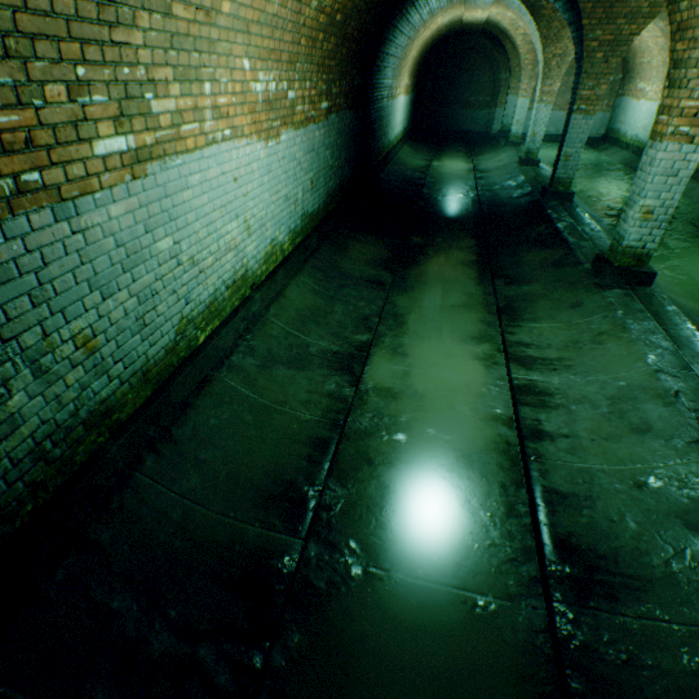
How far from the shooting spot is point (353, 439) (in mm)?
3956

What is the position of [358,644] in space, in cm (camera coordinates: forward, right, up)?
(251, 5, -181)

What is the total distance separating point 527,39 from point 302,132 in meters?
15.2

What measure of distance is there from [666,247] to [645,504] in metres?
8.09

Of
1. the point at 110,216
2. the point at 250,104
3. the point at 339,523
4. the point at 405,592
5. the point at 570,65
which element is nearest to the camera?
the point at 110,216

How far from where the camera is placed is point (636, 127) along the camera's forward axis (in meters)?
18.0

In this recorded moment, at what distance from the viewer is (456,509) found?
11.0 ft

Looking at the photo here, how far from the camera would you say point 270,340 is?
4721 millimetres

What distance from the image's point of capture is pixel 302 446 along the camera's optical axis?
367cm

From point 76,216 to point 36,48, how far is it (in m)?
0.79

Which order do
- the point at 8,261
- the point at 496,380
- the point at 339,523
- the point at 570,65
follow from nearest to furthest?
1. the point at 8,261
2. the point at 339,523
3. the point at 496,380
4. the point at 570,65

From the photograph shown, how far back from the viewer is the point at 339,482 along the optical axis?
3527mm

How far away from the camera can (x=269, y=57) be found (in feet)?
14.3

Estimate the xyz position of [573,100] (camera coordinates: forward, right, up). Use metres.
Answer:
(9.31, 4.86, 5.43)

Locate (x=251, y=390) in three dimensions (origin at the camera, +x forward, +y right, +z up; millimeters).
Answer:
(4042, -977, -412)

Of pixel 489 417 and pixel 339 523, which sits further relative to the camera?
pixel 489 417

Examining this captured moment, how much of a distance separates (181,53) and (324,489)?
349 centimetres

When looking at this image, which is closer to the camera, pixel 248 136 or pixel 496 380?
pixel 248 136

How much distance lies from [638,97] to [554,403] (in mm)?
20428

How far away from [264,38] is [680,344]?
5.47 meters

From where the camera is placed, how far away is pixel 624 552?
293 centimetres

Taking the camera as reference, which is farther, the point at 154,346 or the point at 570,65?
the point at 570,65

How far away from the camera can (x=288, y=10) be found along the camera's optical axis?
441 cm
